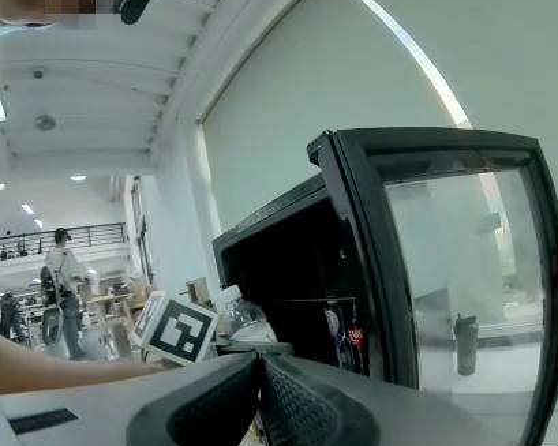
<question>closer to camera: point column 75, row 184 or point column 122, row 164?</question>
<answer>Point column 122, row 164</answer>
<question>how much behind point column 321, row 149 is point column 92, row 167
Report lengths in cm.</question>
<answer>199 cm</answer>
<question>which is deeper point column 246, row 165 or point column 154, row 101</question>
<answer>Point column 154, row 101</answer>
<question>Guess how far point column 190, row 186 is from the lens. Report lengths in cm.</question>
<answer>188 cm</answer>
